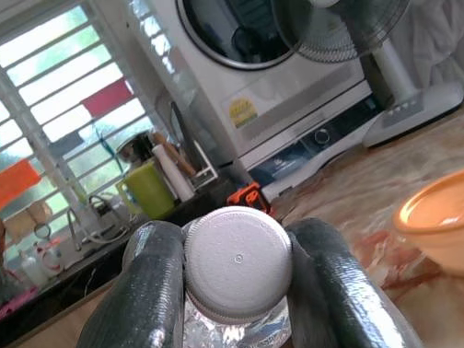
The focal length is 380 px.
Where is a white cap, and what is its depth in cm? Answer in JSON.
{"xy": [238, 266], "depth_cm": 9.2}
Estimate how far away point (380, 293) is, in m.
0.067
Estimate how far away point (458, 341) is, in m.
0.260
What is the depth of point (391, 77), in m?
0.958
